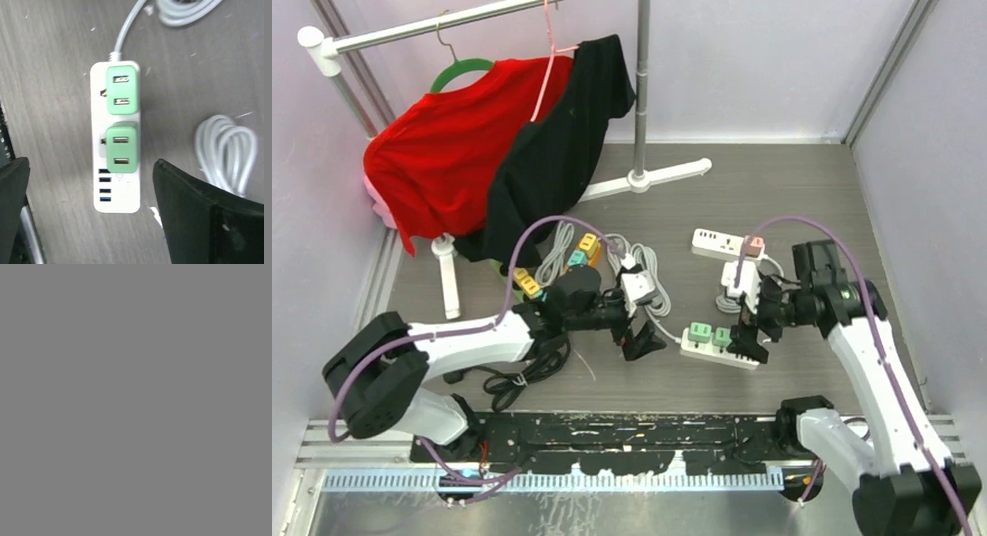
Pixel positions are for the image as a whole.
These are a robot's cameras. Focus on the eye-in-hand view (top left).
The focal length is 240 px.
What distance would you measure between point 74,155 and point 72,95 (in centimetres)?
7.0

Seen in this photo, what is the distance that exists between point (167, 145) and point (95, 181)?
9.1cm

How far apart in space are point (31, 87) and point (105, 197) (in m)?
0.151

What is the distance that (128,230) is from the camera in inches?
11.41

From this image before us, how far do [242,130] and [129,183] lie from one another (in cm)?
12.3

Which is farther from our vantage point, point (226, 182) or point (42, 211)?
point (42, 211)

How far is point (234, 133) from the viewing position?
0.255 metres

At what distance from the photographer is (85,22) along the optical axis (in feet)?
0.847

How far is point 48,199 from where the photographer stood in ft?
0.920

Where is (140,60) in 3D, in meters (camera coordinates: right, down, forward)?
(0.008, -0.078, 0.266)

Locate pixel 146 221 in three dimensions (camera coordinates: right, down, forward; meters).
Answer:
(0.017, 0.108, 0.289)

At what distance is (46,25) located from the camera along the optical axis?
0.256 metres

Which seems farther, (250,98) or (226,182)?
(250,98)

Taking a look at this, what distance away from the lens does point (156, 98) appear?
0.893 ft

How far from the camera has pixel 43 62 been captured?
261mm

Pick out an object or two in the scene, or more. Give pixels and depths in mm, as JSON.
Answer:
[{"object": "strip", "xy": [117, 194], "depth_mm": 252}, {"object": "green plugs", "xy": [121, 145], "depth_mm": 198}]

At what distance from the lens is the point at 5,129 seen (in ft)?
0.886
